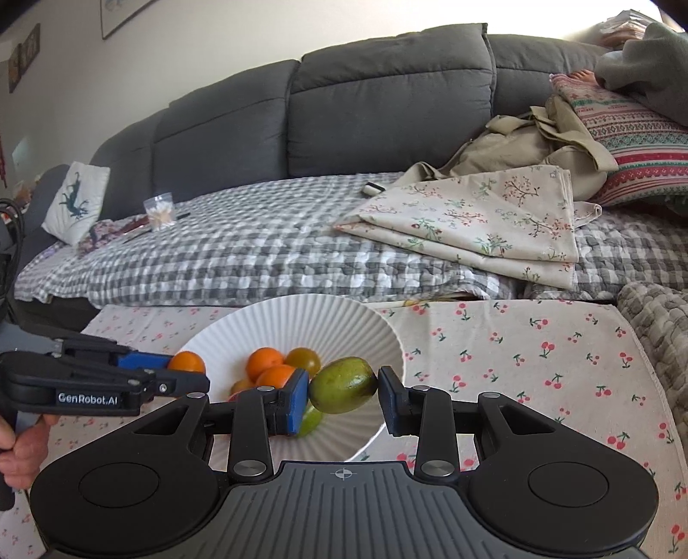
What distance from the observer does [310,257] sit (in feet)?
1.306

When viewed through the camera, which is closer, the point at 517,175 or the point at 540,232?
the point at 540,232

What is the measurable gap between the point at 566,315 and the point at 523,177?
0.246 meters

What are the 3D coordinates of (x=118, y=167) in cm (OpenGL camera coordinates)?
(-95.7, 54.7, -101.5)

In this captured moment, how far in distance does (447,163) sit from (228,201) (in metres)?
0.538

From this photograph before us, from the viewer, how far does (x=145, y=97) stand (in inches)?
41.91

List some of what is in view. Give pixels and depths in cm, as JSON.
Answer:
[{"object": "green fruit", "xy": [344, 385], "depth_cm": 13.0}, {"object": "cherry-print cloth", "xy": [537, 343], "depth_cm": 24.6}]

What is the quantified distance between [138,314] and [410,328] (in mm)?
431

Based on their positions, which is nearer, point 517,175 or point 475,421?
point 475,421

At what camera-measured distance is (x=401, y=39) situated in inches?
26.28

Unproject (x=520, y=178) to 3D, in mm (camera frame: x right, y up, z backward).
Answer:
(257, 175, -398)

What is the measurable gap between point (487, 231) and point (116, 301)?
629 mm

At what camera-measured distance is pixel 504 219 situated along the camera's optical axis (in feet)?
1.253

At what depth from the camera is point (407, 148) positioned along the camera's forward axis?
70.2 cm

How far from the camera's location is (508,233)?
34.7cm

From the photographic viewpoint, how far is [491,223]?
0.383 metres

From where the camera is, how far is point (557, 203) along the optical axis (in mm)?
350

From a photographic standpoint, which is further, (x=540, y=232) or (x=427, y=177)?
(x=427, y=177)
